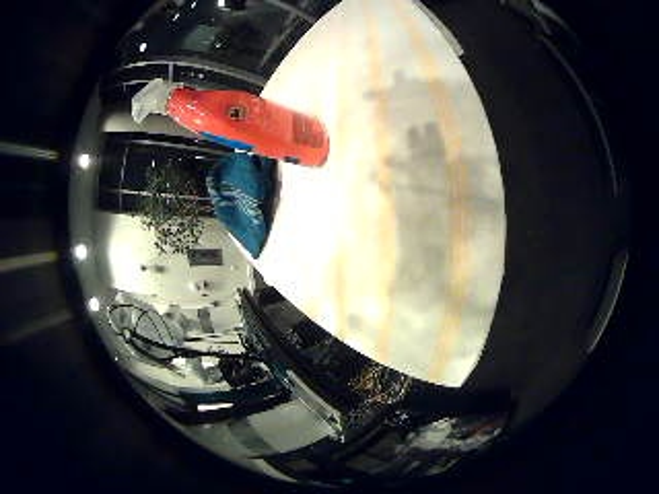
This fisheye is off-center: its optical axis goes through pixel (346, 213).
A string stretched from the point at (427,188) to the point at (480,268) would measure 8 cm.
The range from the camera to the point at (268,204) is 34 cm.
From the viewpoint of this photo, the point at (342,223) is 18 cm away.
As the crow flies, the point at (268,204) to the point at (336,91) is 28 cm.
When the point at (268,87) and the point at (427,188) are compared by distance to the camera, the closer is the point at (427,188).
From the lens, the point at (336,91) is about 21 cm away.
